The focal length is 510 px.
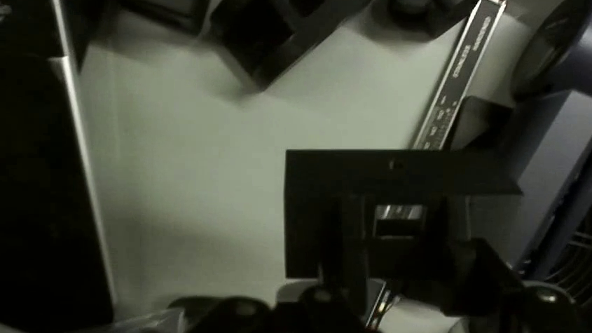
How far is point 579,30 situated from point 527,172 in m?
0.073

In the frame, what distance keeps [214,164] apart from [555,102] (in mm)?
187

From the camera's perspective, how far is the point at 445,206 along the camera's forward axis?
149 mm

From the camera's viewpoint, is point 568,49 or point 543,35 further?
point 543,35

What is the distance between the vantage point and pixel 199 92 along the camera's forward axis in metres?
0.297

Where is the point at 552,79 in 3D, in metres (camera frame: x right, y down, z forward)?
(0.129, -0.044, 0.260)

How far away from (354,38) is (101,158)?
15.9cm

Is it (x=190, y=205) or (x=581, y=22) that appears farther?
(x=190, y=205)

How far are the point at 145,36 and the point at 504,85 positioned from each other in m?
0.209

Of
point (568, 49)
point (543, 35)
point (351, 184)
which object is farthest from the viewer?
point (543, 35)

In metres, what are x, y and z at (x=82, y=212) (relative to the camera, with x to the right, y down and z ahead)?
(-0.109, 0.024, 0.265)

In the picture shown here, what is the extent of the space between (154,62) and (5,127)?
83 millimetres

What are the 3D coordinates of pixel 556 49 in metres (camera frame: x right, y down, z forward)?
(0.132, -0.059, 0.262)

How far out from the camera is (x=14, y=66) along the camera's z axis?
249 mm

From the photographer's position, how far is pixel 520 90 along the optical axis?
11.03 inches

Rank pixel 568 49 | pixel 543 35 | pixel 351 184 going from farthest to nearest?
pixel 543 35 > pixel 568 49 > pixel 351 184

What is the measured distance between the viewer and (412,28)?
0.296 meters

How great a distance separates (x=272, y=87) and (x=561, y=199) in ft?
0.552

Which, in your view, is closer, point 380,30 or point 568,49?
point 568,49

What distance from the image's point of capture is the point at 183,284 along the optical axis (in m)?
0.302

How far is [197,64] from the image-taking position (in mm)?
295

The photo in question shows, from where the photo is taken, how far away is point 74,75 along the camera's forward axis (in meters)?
0.261

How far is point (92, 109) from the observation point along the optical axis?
0.293 meters
